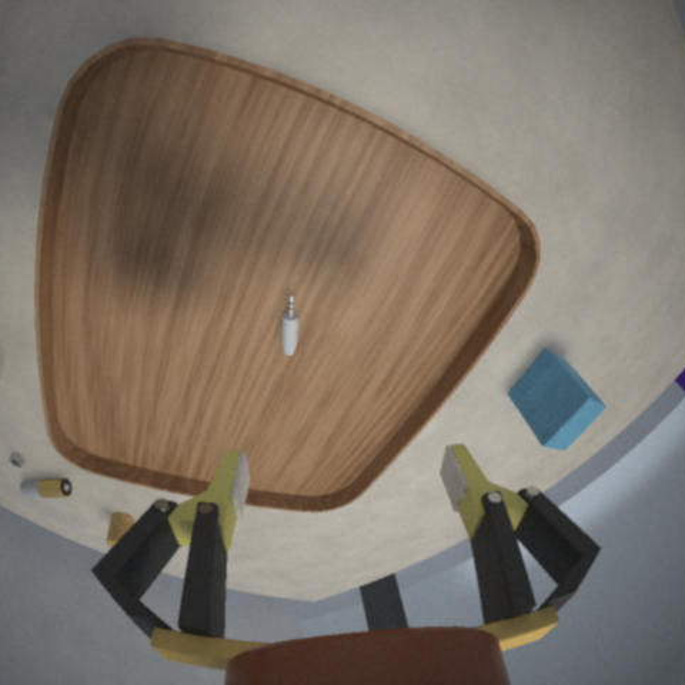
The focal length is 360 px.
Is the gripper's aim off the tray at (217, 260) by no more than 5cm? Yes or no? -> no
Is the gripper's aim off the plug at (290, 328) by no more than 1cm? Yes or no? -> no
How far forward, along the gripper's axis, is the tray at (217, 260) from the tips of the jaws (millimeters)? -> About 86mm.
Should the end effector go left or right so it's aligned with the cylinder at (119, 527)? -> Left.
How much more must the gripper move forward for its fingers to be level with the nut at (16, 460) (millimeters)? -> 85mm more.
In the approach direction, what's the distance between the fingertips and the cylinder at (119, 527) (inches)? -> Around 4.3in forward.
